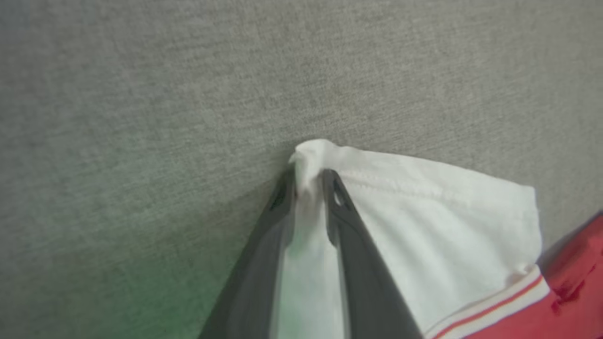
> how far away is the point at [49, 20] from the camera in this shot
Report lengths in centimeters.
7 cm.
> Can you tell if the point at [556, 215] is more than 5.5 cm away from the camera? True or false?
True.
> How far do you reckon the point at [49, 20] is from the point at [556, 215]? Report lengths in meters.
0.27 m.
